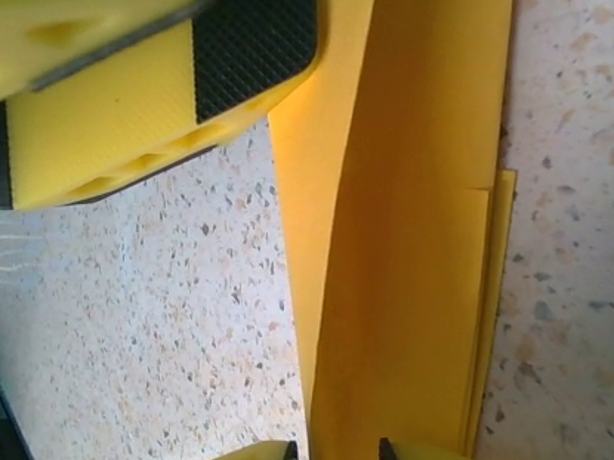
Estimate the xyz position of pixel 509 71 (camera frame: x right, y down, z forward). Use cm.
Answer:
(3.1, -2.4, 8.7)

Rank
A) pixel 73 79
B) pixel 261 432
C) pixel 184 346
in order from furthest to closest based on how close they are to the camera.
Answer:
pixel 184 346
pixel 261 432
pixel 73 79

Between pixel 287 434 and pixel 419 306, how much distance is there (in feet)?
0.195

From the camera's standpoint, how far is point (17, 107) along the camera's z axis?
0.335 ft

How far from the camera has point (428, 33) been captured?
9.0cm

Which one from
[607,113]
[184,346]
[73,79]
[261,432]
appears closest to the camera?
[607,113]

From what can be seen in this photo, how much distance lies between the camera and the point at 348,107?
0.288 ft

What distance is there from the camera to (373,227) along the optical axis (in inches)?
3.76

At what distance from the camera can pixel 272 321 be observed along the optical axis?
0.459 ft

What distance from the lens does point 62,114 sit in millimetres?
99

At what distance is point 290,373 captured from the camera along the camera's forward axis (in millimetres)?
135

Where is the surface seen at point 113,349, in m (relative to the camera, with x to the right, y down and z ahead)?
(-0.077, 0.048, 0.233)

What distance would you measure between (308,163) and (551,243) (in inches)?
1.54

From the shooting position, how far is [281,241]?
136mm

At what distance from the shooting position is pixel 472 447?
0.093 metres

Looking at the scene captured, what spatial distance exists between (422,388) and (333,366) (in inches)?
0.61

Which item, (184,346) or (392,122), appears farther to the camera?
(184,346)

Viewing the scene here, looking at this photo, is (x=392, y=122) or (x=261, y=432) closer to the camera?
(x=392, y=122)

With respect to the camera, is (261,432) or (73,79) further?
(261,432)

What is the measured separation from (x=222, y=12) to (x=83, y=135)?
31 millimetres

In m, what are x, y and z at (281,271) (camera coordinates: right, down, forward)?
(-0.006, 0.010, 0.136)

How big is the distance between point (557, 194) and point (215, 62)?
0.054 m

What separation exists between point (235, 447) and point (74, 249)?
15.2 cm
